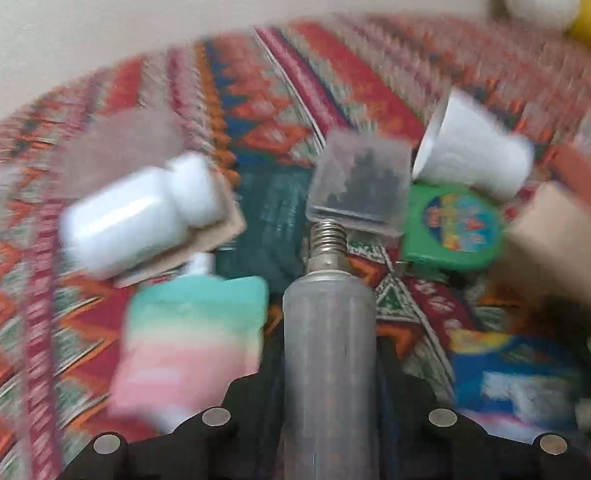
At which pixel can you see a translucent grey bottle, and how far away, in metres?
[329,384], 0.087 metres

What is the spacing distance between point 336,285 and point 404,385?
4.1 cm

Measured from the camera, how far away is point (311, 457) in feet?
0.26

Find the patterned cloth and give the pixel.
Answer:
[284, 79]

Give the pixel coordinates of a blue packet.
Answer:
[517, 370]

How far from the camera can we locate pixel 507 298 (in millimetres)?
132

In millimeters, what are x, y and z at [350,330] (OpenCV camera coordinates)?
(18, 30, 96)

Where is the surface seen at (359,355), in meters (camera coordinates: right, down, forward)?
(0.020, 0.038, 0.093)

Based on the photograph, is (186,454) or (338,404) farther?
(338,404)

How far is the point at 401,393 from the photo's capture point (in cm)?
8.1

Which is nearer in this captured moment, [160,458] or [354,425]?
[160,458]

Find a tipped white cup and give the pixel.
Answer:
(473, 152)

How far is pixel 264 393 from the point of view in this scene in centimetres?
8.4

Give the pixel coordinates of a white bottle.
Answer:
[136,211]

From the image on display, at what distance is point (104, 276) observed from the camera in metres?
0.16

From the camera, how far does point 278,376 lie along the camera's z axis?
9.3 cm

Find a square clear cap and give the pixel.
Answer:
(359, 182)

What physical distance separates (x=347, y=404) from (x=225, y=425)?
3.8 cm

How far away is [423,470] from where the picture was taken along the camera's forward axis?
0.05m

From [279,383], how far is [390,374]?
0.119 feet

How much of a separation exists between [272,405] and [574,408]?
154 mm

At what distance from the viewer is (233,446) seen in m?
0.07
